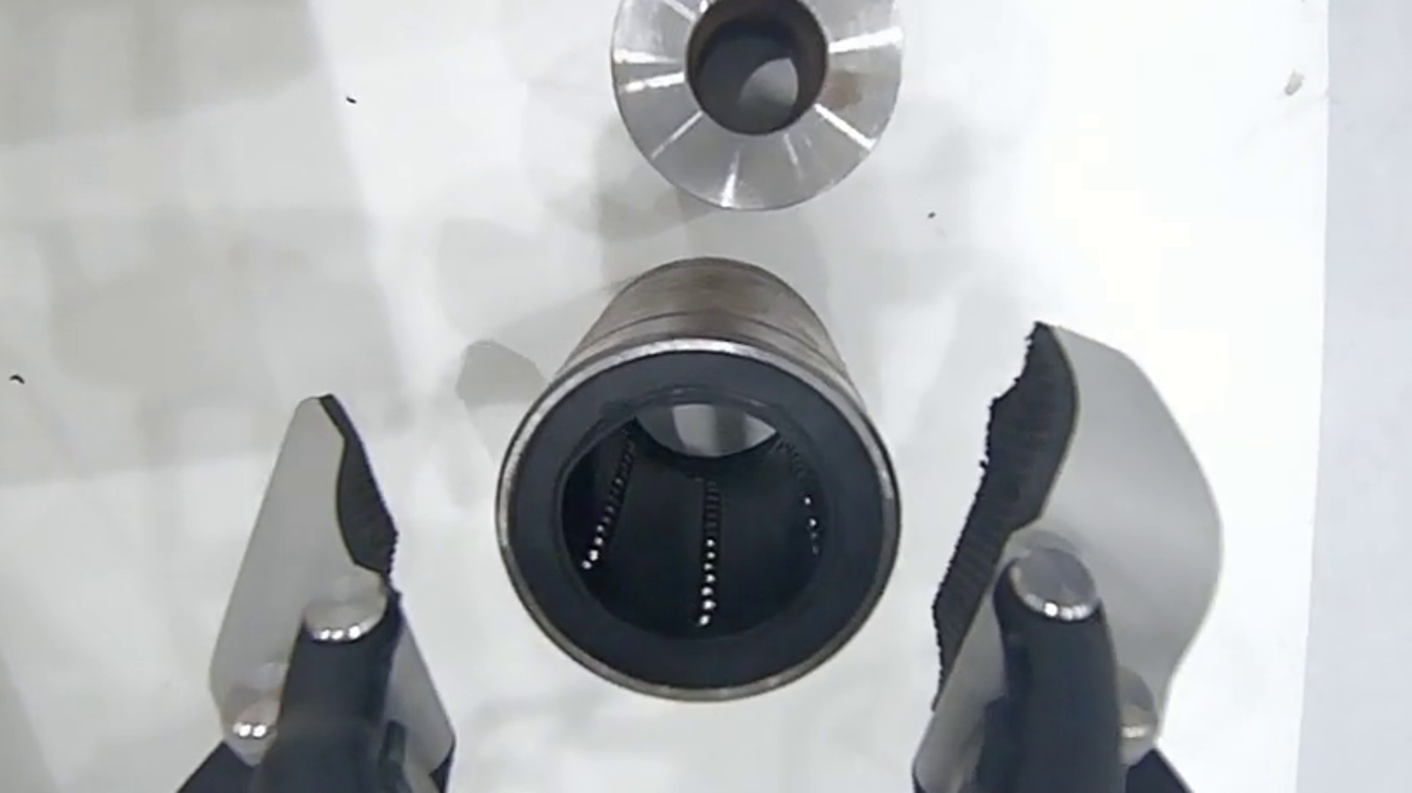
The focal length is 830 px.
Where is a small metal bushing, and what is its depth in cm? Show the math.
Pixel: (756, 33)
Edge pixels: (612, 56), (900, 56)
Apparent size = 900 - 612 = 288 px
Real size ≈ 3.7 cm
Depth = focal length × real size / apparent size = 830 × 3.7 / 288 = 10.7 cm
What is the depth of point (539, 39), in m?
0.15
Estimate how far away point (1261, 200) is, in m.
0.15
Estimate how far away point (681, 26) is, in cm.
10.6
